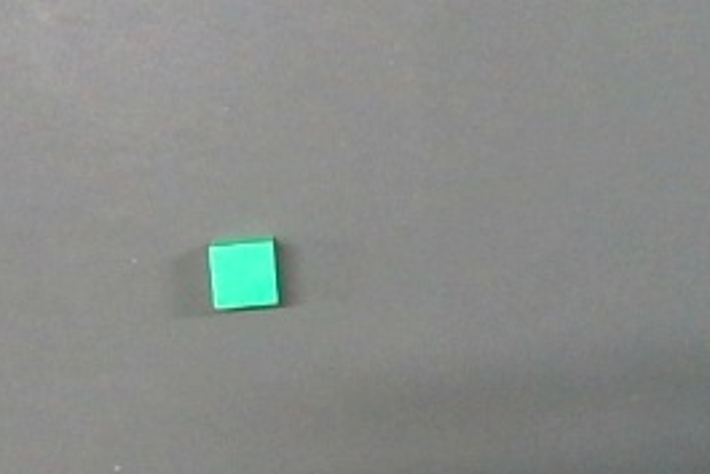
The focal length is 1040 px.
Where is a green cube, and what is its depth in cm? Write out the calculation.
Pixel: (242, 263)
Edge pixels: (241, 239), (247, 306)
Size in the image = √((247 - 241)² + (306 - 239)²) = 67 px
True size ≈ 3.8 cm
Depth = focal length · true size / size in the image = 1040 · 3.8 / 67 = 59.0 cm
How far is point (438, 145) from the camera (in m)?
0.591
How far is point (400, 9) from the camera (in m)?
0.581
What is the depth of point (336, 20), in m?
0.583
